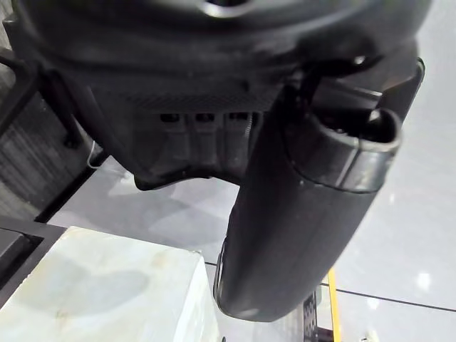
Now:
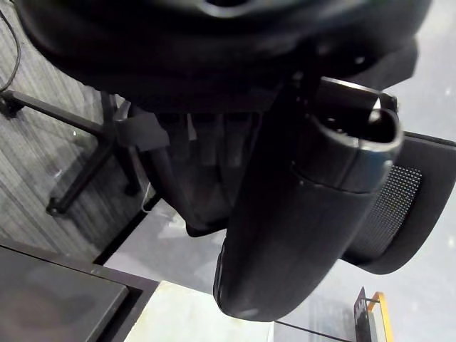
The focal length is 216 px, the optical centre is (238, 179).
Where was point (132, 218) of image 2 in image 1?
[77, 174]
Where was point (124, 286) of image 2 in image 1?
[20, 234]
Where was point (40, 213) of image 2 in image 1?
out of view
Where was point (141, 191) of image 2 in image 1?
[84, 143]
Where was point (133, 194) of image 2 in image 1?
[75, 147]
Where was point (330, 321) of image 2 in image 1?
hidden
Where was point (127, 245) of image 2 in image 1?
[71, 203]
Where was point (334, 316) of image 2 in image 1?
hidden
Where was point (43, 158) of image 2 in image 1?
out of view
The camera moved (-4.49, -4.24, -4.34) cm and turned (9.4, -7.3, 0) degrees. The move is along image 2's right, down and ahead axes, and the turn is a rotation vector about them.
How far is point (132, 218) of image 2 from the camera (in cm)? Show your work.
In image 1: (77, 174)
Lens distortion: small
Corrected for the turn = (77, 174) rotated by (-9.4, 7.3, 0) degrees = (115, 209)
Parallax in x = 115 - 132 = -17 px
Pixels from centre = 115 - 238 = -123 px
Depth = (focal length * move right - pixels from centre * move ahead) / parallax = (216 * (-4.49) - (-123) * (-4.34)) / (-17) = (-969.84 - 533.82) / (-17) = -1503.66 / (-17) = 88.5 cm
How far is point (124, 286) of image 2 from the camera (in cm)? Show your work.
In image 1: (20, 234)
Lens distortion: small
Corrected for the turn = (20, 234) rotated by (-9.4, 7.3, 0) degrees = (60, 265)
Parallax in x = 60 - 124 = -64 px
Pixels from centre = 60 - 238 = -178 px
Depth = (focal length * move right - pixels from centre * move ahead) / parallax = (216 * (-4.49) - (-178) * (-4.34)) / (-64) = (-969.84 - 772.52) / (-64) = -1742.36 / (-64) = 27.2 cm
